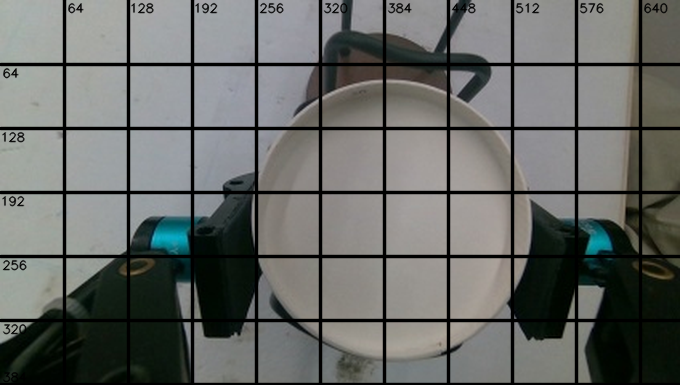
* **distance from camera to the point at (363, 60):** 25.9 cm
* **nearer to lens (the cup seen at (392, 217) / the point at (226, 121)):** the cup seen at (392, 217)
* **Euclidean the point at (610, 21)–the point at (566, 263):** 31.6 cm
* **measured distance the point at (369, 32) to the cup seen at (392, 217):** 24.0 cm
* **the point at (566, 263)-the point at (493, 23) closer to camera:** the point at (566, 263)
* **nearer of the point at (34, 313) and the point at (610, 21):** the point at (34, 313)
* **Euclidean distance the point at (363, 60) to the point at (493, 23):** 11.6 cm
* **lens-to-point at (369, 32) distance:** 27.6 cm
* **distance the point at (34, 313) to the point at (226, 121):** 18.0 cm
